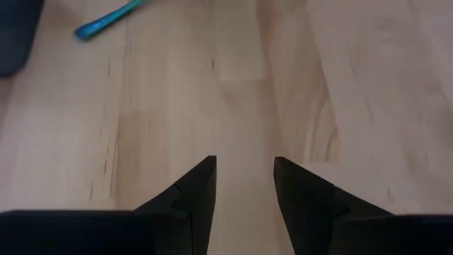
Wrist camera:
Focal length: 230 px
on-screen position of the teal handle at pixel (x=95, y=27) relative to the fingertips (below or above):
Above.
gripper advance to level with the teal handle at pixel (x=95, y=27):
15.0 cm.
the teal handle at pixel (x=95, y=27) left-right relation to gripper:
Left.
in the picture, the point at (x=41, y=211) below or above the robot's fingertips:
Below.
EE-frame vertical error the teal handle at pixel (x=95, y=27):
Up 7.4 cm.
